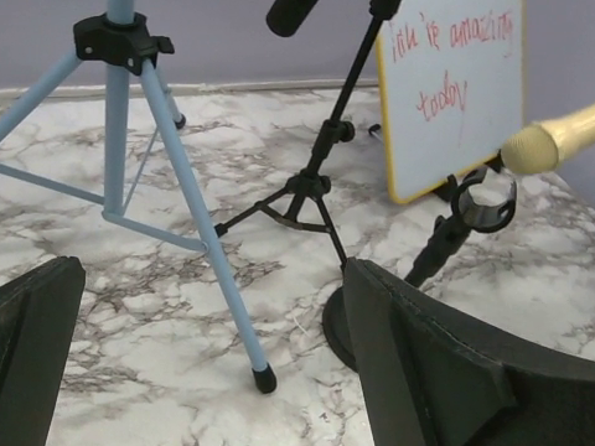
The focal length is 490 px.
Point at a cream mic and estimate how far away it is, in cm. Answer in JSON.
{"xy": [544, 144], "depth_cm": 44.4}
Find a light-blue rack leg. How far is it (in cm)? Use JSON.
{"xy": [114, 144], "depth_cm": 42.4}
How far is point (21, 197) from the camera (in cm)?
54.5
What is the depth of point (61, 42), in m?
0.650
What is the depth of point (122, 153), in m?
0.437
